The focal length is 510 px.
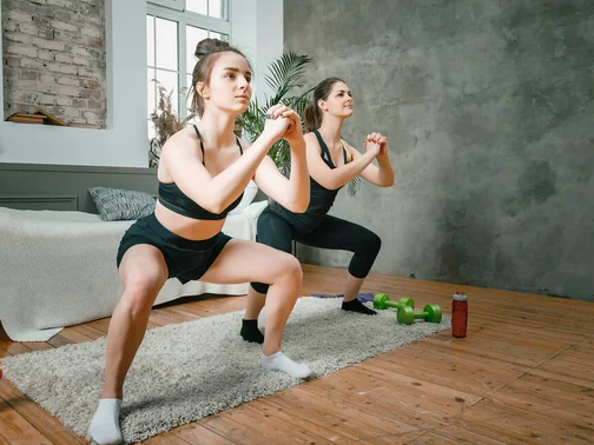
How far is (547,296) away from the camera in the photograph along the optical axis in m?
3.56

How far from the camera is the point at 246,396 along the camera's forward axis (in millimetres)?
1677

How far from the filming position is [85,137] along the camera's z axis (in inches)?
162

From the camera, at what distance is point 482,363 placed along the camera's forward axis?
2089 millimetres

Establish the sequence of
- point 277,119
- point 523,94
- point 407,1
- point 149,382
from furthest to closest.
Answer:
1. point 407,1
2. point 523,94
3. point 149,382
4. point 277,119

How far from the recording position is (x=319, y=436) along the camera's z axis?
1.41 metres

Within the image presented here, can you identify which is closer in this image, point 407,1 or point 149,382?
point 149,382

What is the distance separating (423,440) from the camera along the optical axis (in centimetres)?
139

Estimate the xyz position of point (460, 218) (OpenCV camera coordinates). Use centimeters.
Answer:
(128, -3, 399)

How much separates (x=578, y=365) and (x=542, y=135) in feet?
6.45

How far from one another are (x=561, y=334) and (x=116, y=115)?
3667mm

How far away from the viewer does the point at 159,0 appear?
16.0ft

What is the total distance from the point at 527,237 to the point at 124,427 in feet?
10.2

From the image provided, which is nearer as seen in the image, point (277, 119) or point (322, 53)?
point (277, 119)

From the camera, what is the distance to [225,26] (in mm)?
5464

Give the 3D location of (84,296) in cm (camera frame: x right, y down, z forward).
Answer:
(-112, 39, 266)

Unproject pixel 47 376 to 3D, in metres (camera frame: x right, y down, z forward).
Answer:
(-0.91, 0.56, 1.84)

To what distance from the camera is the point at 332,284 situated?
400 centimetres

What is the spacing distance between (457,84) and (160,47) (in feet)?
9.41

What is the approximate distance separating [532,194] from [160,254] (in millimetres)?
2933

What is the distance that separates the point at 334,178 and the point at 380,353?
2.70ft

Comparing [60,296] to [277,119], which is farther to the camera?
[60,296]

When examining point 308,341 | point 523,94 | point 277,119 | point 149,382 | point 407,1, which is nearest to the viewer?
point 277,119
